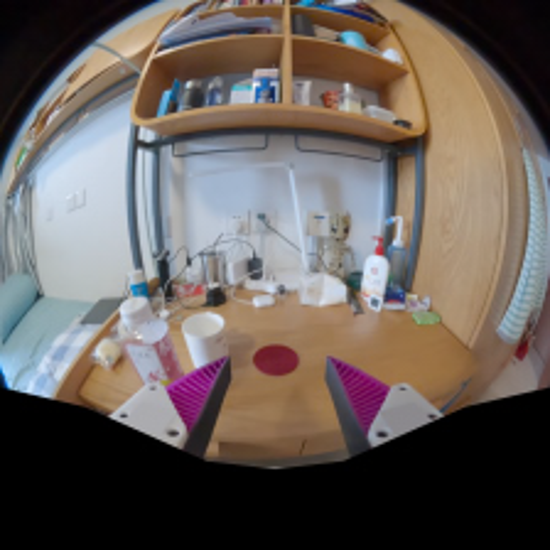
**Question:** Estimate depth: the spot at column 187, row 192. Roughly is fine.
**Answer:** It's roughly 26 in from the lens.

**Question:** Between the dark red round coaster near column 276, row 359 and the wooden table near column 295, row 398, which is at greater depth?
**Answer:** The dark red round coaster, it's more distant.

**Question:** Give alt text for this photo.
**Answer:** A gripper with purple pads reaches over a cluttered wooden desk beneath a shelf unit.

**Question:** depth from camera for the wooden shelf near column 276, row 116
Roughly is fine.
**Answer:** 17 in.

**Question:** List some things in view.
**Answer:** Desk, cup, bottles, lamp, shelves, cables, bed

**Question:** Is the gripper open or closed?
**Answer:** The gripper is open.

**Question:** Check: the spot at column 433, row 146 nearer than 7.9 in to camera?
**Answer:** no

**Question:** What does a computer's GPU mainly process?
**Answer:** Graphics and parallel calculations

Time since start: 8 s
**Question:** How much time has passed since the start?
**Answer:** 8 seconds have passed since the start.

